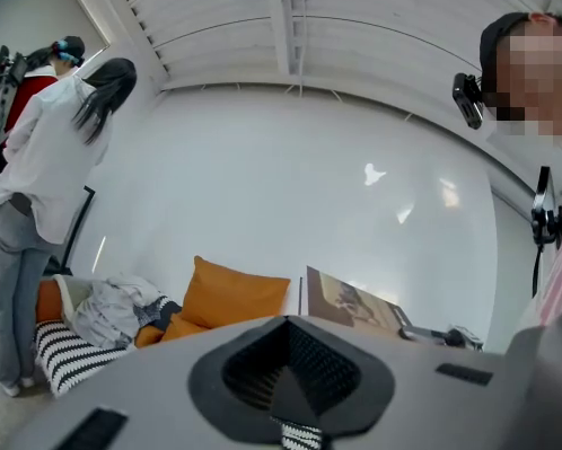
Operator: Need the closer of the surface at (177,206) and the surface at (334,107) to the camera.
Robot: The surface at (177,206).
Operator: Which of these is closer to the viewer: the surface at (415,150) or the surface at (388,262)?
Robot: The surface at (388,262).
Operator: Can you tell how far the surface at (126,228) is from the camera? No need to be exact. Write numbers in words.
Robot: Forty-four inches.
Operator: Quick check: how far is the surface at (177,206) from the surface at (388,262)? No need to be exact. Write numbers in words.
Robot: Fifty-six inches.
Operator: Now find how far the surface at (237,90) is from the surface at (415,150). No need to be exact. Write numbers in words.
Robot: Seventy-two inches.
